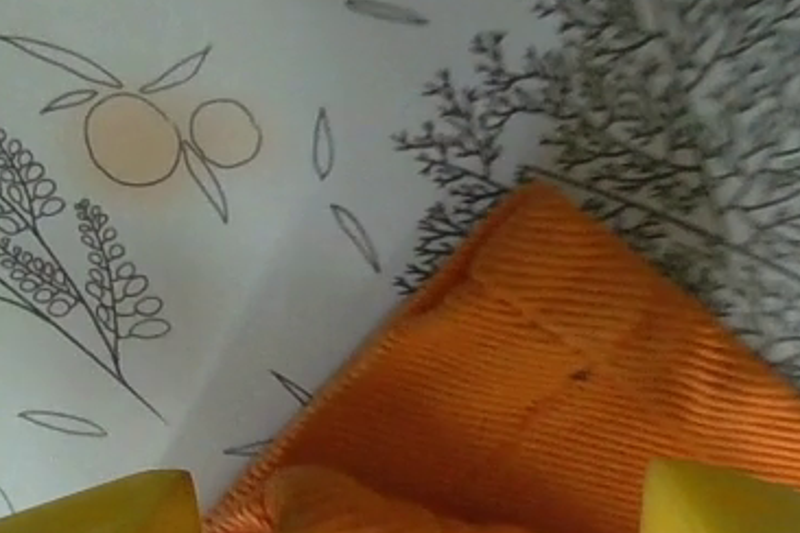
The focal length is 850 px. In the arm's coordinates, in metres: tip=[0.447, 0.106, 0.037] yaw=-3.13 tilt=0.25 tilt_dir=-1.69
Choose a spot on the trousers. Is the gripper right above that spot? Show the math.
Trousers: pixel (567, 370)
Spot straight below the gripper: (409, 441)
Gap right in the picture: about 0.019 m
Gap up in the picture: about 0.010 m
Picture right, in the arm's axes = (cos(yaw), sin(yaw)) = (cos(-3.13), sin(-3.13)) = (-1.000, -0.012)
Picture up, in the arm's axes = (-sin(yaw), cos(yaw)) = (0.012, -1.000)
Move = gap right * picture right + gap up * picture up = 0.019 * (-1.000, -0.012) + 0.010 * (0.012, -1.000) = (-0.019, -0.010) m
Target = tip + move = (0.447, 0.106) + (-0.019, -0.010) = (0.428, 0.096) m
Distance to move = sqrt((-0.019)^2 + (-0.010)^2) = 0.021 m
Lined up (within 0.02 m)? 0.021 >= 0.02, so no
